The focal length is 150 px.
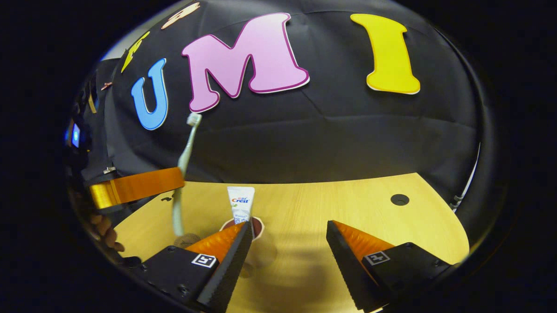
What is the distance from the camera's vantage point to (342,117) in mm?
338

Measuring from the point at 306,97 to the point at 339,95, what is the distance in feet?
0.263

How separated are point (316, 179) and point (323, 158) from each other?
9.1 centimetres

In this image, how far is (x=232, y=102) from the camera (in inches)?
14.50

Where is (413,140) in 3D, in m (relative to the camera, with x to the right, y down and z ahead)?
(0.393, -0.056, 0.306)

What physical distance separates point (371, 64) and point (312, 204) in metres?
0.436

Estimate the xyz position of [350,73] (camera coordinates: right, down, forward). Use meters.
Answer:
(0.166, -0.224, 0.275)

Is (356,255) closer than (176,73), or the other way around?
(356,255)

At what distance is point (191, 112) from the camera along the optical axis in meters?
0.406

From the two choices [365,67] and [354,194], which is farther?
[354,194]

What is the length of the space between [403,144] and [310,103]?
30.4 cm

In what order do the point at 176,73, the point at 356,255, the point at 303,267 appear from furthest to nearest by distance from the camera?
1. the point at 176,73
2. the point at 303,267
3. the point at 356,255

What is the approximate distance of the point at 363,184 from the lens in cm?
37.9

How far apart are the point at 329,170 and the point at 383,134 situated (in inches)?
7.90

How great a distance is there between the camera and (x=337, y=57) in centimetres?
25.9

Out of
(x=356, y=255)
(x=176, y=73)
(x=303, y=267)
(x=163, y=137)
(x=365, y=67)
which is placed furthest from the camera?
(x=163, y=137)

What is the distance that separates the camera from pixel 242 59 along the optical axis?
0.971ft

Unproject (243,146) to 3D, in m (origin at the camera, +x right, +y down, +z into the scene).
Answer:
(-0.106, -0.035, 0.446)

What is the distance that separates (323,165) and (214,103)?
0.373m

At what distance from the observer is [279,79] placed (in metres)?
0.316

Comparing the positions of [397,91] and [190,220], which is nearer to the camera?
[397,91]

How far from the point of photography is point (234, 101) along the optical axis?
36.6cm

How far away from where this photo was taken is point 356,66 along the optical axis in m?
0.261
